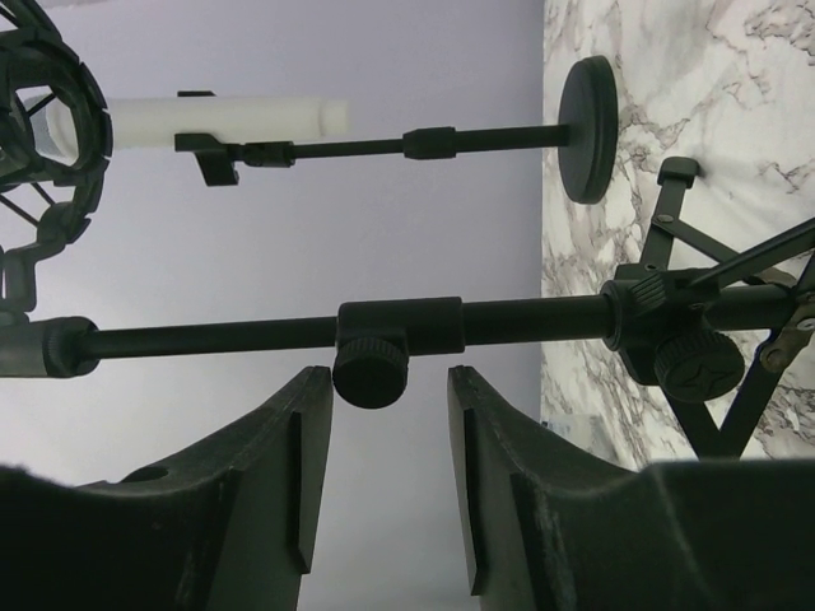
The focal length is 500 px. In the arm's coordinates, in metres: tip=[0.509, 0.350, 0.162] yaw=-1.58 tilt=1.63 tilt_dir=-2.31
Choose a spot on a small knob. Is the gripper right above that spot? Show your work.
Small knob: at (369, 365)
Going straight down, the gripper lands at: (390, 374)
Error right in the picture ≈ -0.007 m
Error up in the picture ≈ -0.004 m
Picture right, in the arm's axes = (cos(yaw), sin(yaw)) = (cos(-1.58), sin(-1.58)) = (-0.009, -1.000)
Picture up, in the arm's axes = (-sin(yaw), cos(yaw)) = (1.000, -0.009)
Move = error right × picture right + error up × picture up = -0.007 × (-0.009, -1.000) + (-0.004) × (1.000, -0.009) = (-0.004, 0.007) m
Target = tip + move = (0.509, 0.350) + (-0.004, 0.007) = (0.505, 0.357) m
Length of the move = √((-0.004)² + 0.007²) = 0.008 m
Lined up (within 0.02 m)? 0.008 < 0.02, so yes
